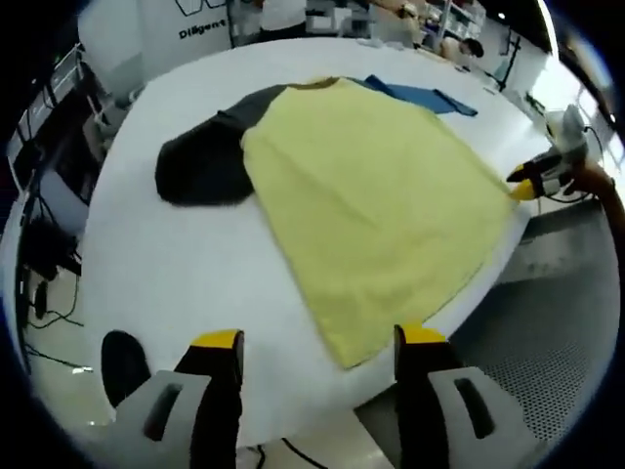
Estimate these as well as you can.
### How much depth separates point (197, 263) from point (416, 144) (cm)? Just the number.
9.5

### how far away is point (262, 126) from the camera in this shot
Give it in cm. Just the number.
25.4

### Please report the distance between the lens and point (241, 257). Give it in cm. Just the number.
16.9

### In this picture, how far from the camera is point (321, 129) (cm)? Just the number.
25.3

